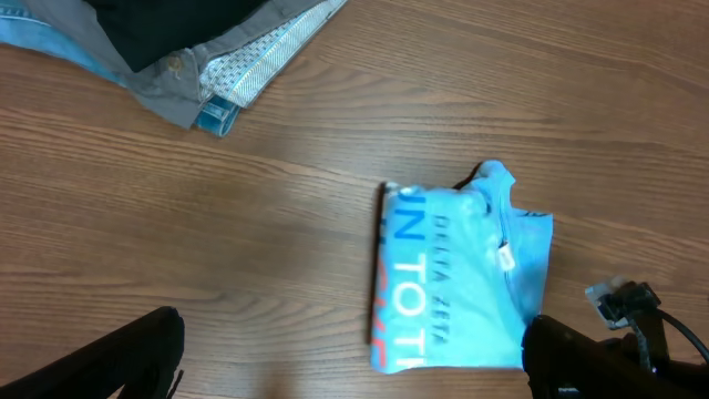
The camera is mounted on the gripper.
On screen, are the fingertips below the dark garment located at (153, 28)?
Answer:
Yes.
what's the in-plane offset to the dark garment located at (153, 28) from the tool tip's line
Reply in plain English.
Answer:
In the plane normal to the approach direction, the tool must move to align with the dark garment located at (153, 28) by 16.0 centimetres to the left and 7.0 centimetres up.
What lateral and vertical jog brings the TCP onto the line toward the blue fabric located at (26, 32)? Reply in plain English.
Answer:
The alignment correction needed for the blue fabric located at (26, 32) in the gripper frame is 31.2 centimetres to the left and 6.6 centimetres up.
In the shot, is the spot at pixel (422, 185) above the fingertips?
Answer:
Yes.
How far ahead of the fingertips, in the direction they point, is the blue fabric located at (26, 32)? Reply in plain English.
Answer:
The axial distance from the jaws to the blue fabric located at (26, 32) is 30.1 centimetres.
